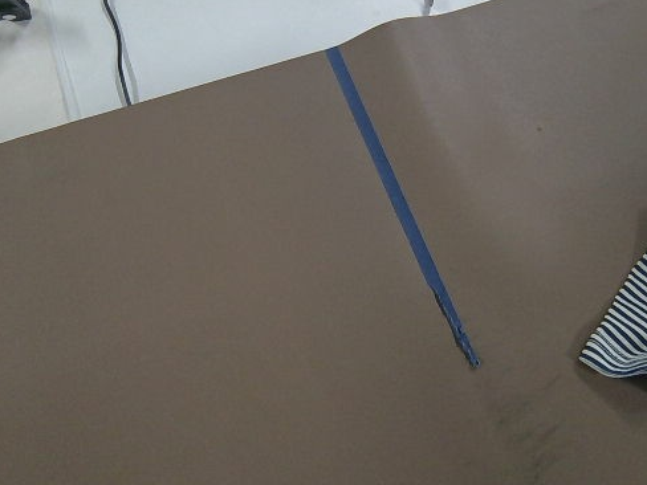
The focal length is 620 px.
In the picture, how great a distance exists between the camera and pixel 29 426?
378 mm

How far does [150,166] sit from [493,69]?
26.5 cm

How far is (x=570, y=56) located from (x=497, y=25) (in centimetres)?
6.1

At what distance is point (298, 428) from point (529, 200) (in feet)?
0.731

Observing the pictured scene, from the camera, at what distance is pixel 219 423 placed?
382 mm

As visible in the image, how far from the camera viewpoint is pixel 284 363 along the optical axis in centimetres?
39.4

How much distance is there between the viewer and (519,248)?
42.3 cm

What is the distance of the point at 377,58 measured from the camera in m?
0.465

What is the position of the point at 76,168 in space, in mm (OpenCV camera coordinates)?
(-172, -51, 431)

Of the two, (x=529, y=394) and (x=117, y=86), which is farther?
(x=117, y=86)

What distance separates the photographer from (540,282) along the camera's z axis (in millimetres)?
416

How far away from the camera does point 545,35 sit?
47.8 centimetres

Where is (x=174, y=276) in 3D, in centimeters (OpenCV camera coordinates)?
(-9.9, 2.2, 41.0)

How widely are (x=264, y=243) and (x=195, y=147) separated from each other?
87mm

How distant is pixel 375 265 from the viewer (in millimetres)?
416

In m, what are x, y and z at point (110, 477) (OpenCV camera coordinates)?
(-0.126, 0.140, 0.370)

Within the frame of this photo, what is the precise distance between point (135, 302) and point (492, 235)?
0.244 m

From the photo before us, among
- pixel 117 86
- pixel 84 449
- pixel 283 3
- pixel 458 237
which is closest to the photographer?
pixel 84 449

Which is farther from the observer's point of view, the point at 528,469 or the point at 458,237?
the point at 458,237

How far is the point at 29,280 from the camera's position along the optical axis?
40.6 centimetres

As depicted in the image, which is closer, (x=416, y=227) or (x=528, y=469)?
(x=528, y=469)

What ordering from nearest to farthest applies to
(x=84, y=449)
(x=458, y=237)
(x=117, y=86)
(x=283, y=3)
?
1. (x=84, y=449)
2. (x=458, y=237)
3. (x=117, y=86)
4. (x=283, y=3)

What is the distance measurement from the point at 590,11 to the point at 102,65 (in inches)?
16.74
